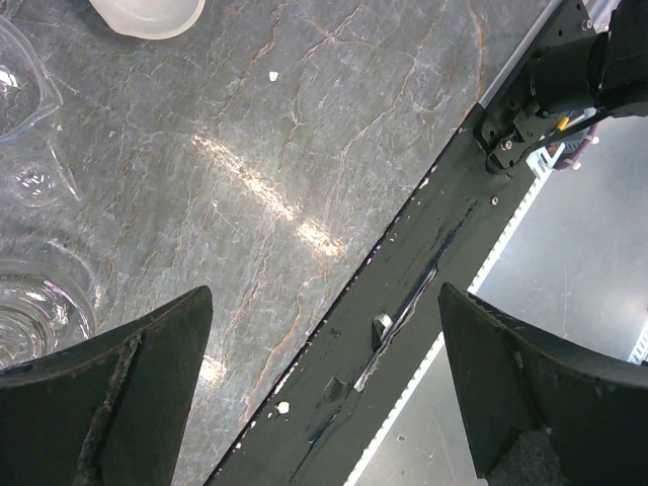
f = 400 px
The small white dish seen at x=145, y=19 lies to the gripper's left.
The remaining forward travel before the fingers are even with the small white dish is 0.159 metres.
